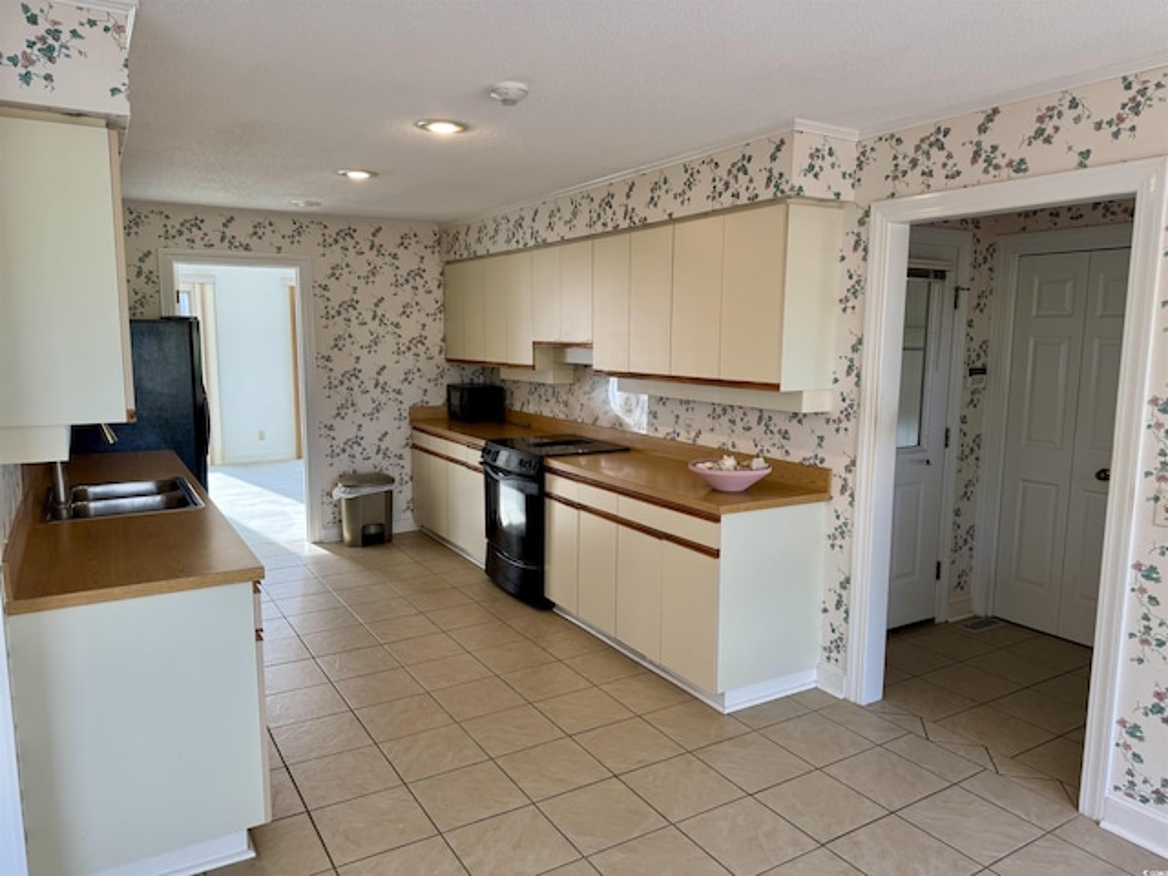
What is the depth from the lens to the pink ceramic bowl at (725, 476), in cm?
332.0
